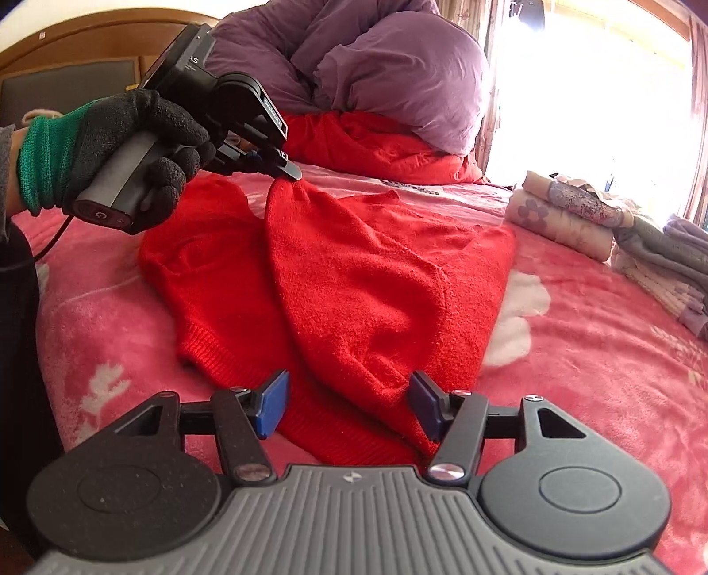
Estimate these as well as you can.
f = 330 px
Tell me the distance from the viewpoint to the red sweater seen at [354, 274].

Looks like 8.8 inches.

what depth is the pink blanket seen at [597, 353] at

Roughly 8.6 inches from the viewpoint.

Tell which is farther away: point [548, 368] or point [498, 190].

The farther one is point [498, 190].

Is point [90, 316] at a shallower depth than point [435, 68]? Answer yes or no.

Yes

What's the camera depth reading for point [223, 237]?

Close to 10.7 inches.

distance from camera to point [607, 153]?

About 90.0 inches.

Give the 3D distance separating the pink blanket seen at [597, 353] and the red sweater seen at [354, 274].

Roughly 8.6 inches.

